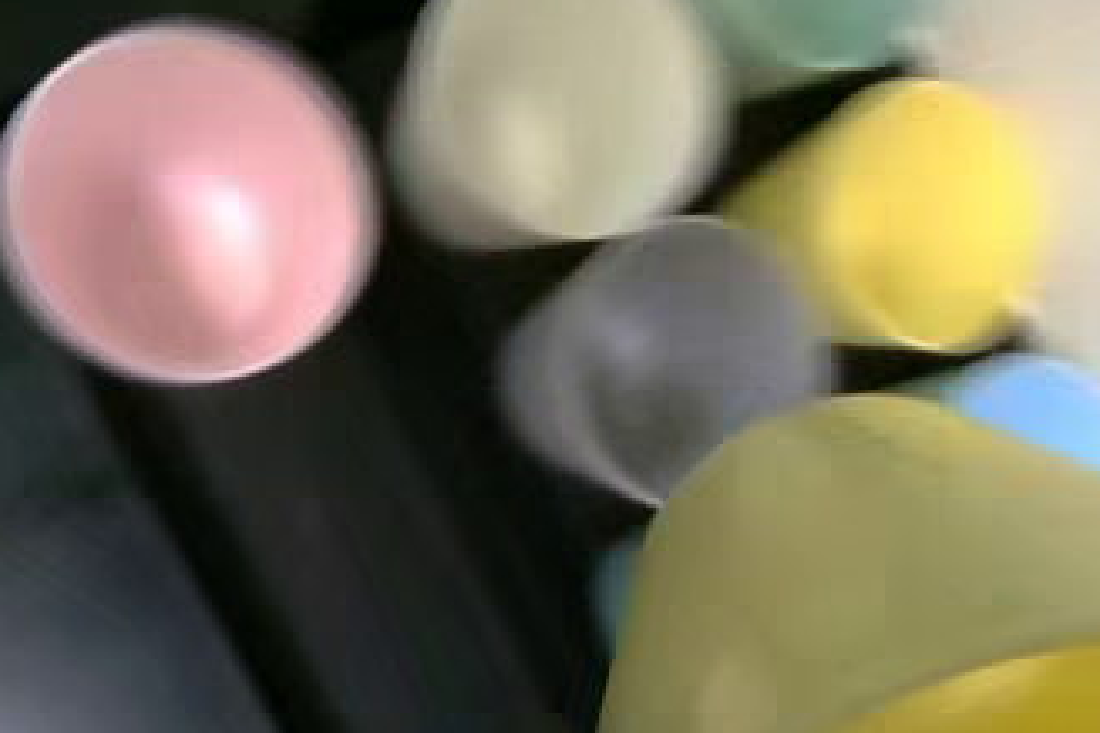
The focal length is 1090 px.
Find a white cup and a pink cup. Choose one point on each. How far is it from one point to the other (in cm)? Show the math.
White cup: at (556, 132), depth ≈ 28.0 cm
Pink cup: at (183, 183), depth ≈ 25.7 cm
Offset in the image plane ≈ 9.0 cm
Depth offset = 28.0 - 25.7 = 2.3 cm
Total distance = √(offset in the image plane² + depth offset²) = √(9.0² + 2.3²) = 9.3 cm
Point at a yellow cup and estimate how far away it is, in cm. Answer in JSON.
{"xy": [903, 203], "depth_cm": 32.7}
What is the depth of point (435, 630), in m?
0.350
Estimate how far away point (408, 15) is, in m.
0.351
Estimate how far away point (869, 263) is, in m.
0.320
